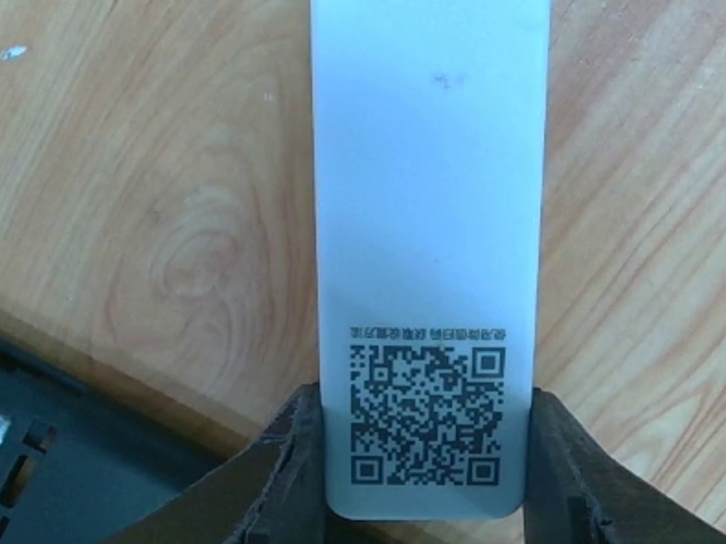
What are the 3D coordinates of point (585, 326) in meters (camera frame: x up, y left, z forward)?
(-0.010, -0.042, 0.146)

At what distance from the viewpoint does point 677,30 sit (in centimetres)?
13.4

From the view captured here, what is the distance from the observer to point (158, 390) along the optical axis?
15.4 cm

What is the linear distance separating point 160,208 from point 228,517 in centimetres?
7.3

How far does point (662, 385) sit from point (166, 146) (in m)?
0.102

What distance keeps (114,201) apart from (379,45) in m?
0.058

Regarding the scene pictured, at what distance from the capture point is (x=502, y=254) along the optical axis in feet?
0.404

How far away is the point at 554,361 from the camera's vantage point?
148mm

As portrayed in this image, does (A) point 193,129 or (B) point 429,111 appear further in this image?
(A) point 193,129

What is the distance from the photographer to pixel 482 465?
0.131 metres

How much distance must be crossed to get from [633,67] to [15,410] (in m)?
0.123

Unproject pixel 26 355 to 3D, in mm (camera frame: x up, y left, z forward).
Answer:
(-15, 60, 147)

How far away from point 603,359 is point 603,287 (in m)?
0.014

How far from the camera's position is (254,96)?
141mm

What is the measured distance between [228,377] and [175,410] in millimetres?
13

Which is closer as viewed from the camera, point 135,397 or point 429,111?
point 429,111

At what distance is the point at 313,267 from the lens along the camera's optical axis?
147mm

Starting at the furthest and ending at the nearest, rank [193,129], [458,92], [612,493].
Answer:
[193,129] > [458,92] > [612,493]

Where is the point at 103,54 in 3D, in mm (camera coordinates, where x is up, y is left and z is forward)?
(37, 44, 141)

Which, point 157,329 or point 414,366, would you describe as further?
point 157,329

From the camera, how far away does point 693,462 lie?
15.1 centimetres

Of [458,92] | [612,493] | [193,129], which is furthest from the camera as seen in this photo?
[193,129]

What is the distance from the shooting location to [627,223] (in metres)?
0.142
